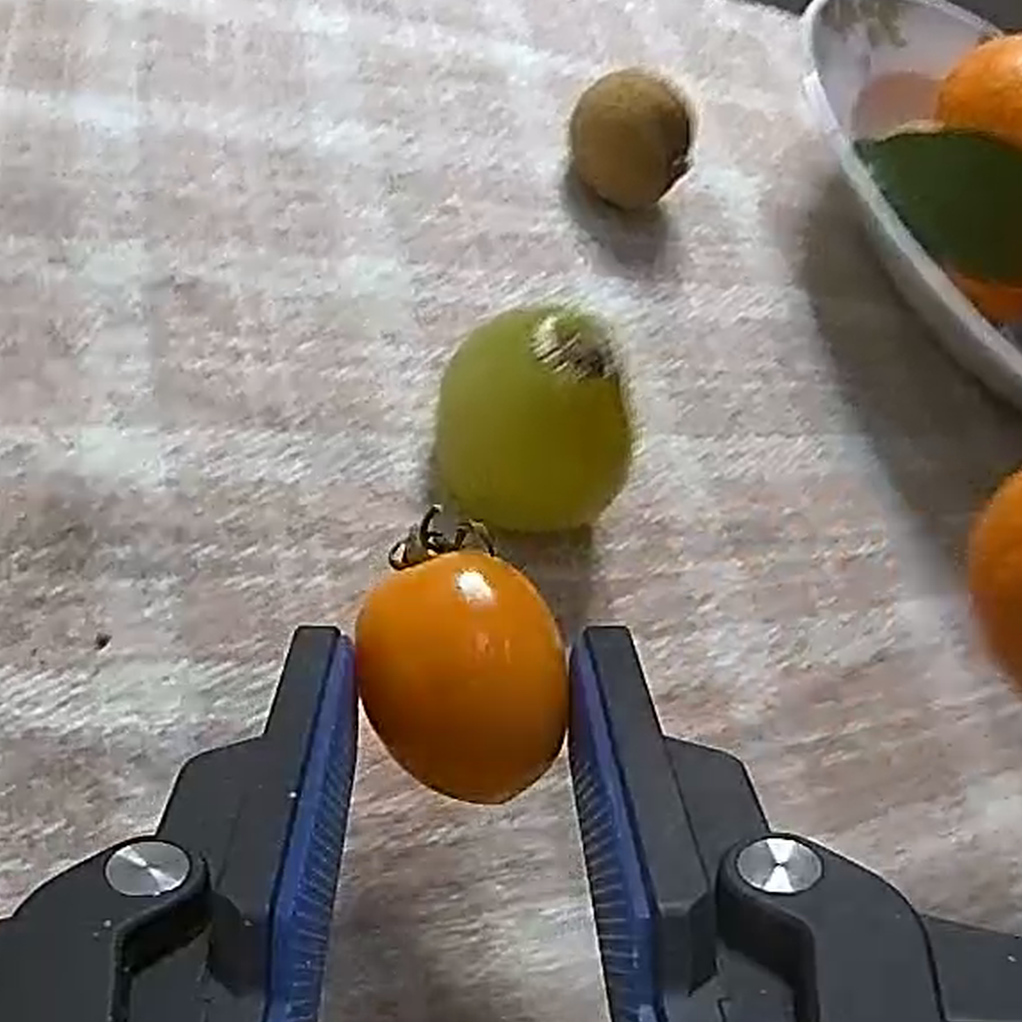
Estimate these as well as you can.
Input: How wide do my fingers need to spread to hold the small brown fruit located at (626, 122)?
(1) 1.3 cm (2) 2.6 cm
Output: 2
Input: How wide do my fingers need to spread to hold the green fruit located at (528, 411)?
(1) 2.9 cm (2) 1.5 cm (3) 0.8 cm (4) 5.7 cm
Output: 1
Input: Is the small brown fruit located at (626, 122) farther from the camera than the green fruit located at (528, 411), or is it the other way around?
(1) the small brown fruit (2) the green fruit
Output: 1
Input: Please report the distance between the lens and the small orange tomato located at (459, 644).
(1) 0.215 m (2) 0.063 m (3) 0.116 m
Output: 3
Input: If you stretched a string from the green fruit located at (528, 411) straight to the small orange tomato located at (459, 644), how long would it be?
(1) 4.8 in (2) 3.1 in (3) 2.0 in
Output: 3
